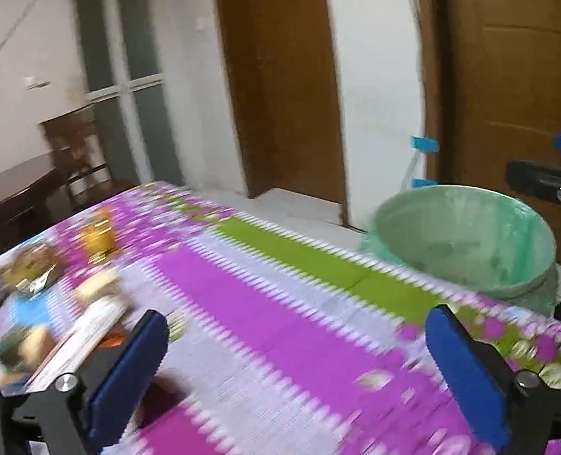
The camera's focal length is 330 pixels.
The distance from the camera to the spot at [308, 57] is 177.1 centimetres.
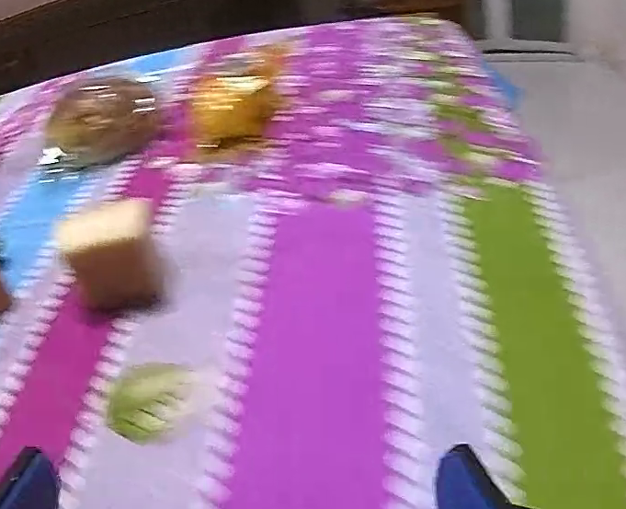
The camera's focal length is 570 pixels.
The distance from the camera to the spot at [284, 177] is 31.7 centimetres.
